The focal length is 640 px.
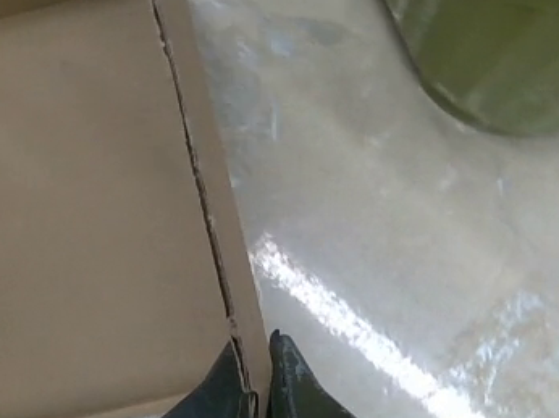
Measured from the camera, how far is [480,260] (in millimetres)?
305

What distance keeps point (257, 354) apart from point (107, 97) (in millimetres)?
218

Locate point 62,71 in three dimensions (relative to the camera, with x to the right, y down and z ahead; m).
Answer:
(-0.102, -0.064, 0.303)

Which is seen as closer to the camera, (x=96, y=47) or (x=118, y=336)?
(x=118, y=336)

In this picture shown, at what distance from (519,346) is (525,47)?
0.145 metres

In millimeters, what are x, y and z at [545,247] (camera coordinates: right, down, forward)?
(128, 19, 308)

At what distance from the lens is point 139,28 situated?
1.007 feet

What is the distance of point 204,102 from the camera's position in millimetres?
114

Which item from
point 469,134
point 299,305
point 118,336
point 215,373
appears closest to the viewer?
point 215,373

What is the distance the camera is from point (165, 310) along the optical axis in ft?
0.911

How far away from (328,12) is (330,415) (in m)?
0.268

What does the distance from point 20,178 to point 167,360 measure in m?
0.108

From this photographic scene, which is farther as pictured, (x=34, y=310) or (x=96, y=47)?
(x=96, y=47)

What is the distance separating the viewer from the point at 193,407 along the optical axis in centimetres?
9.4

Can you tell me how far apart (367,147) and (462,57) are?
7.2 cm

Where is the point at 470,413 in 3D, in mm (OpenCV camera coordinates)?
(89, 96, 289)

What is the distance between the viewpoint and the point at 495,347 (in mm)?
296

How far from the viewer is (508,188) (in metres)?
0.313

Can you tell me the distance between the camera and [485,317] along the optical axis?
299 mm

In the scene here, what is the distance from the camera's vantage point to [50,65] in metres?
0.304

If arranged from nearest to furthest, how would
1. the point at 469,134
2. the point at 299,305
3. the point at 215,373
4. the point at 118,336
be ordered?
the point at 215,373 < the point at 118,336 < the point at 299,305 < the point at 469,134

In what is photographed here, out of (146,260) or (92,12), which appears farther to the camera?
(92,12)

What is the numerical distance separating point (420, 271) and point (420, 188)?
4.1 centimetres
